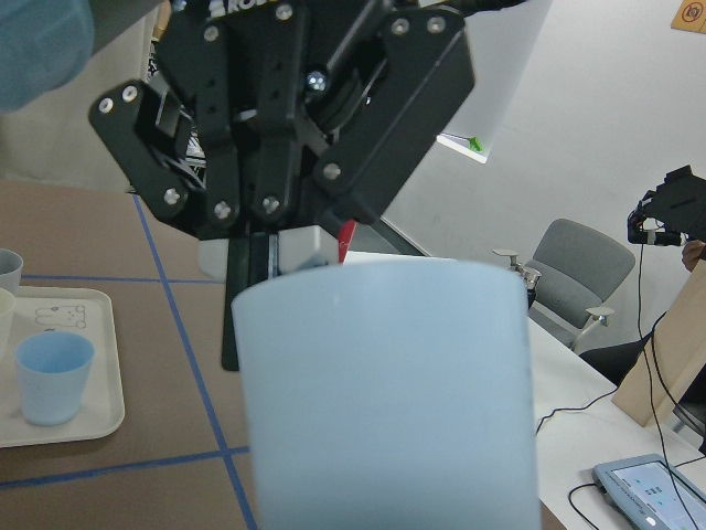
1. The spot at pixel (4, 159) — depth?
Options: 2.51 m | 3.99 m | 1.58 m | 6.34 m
1.58 m
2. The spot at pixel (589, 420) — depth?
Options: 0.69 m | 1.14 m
1.14 m
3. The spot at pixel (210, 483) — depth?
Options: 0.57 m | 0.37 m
0.57 m
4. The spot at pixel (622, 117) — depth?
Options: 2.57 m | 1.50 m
2.57 m
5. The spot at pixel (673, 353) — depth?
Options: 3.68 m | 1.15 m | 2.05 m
1.15 m
